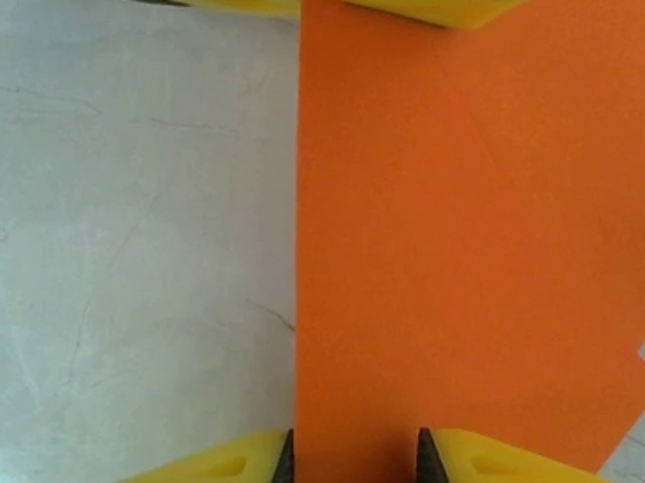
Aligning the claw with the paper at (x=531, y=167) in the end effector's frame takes 29 mm right and 27 mm up.
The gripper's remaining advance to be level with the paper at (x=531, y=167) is 39 mm.
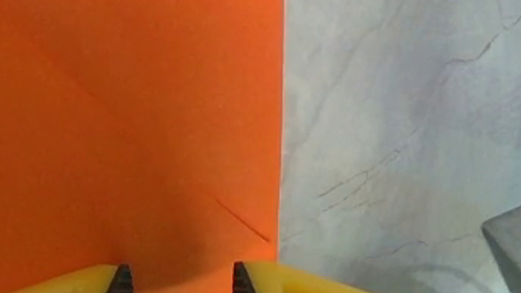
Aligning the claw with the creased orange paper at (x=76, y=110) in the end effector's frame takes 14 mm left and 33 mm up.
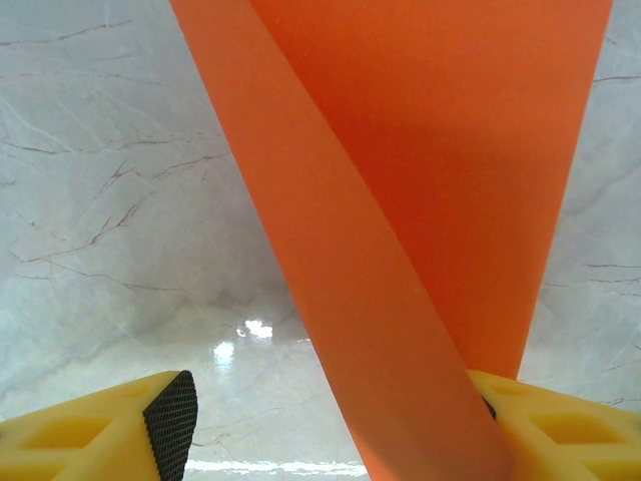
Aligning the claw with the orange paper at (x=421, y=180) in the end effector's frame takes 26 mm right and 43 mm up.
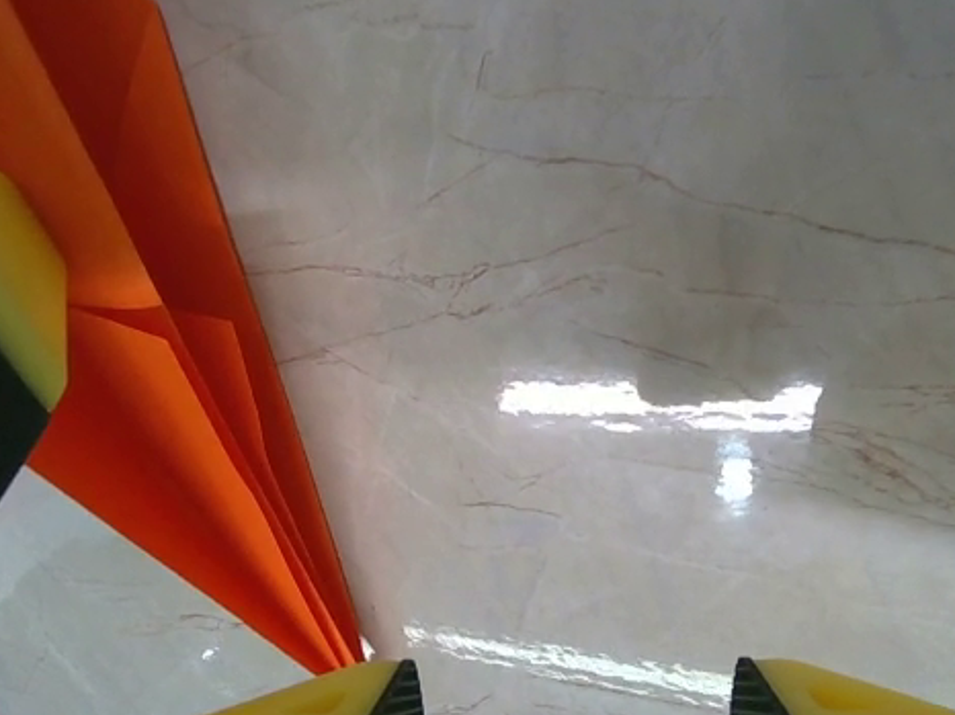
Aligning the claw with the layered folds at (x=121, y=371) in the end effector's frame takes 74 mm left and 18 mm up.
